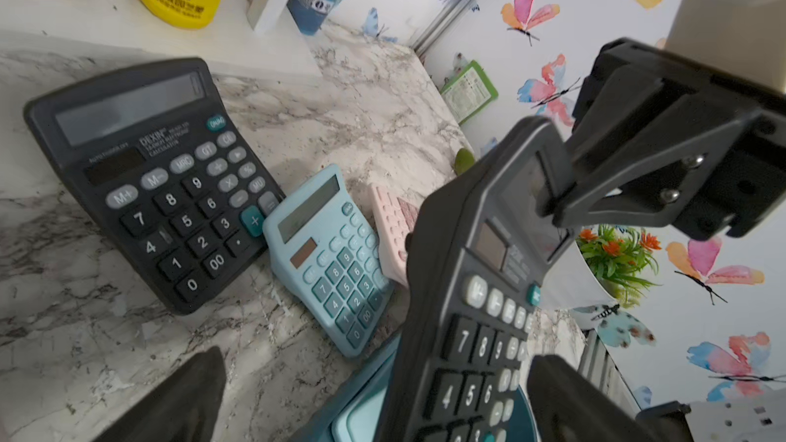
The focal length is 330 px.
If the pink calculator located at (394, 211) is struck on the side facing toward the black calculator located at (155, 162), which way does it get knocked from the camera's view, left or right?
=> right
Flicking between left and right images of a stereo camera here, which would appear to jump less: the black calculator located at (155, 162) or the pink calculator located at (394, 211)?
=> the pink calculator
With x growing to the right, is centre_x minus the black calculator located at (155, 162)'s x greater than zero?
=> yes
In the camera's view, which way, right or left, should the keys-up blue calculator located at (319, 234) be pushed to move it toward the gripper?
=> right
